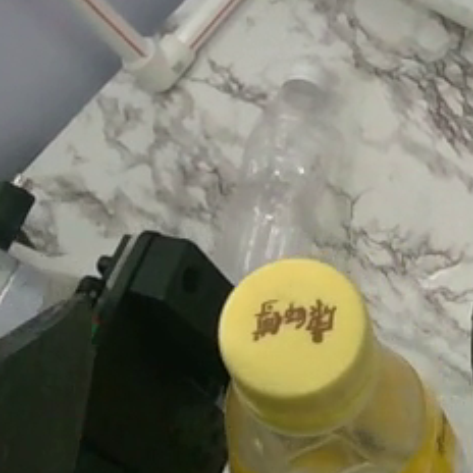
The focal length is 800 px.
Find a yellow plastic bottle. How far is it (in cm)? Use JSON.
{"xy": [341, 449], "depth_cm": 17.9}
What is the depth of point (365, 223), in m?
0.584
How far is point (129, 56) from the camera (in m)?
0.680
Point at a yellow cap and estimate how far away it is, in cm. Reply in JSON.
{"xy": [296, 339], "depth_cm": 15.3}
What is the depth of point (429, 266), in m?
0.549
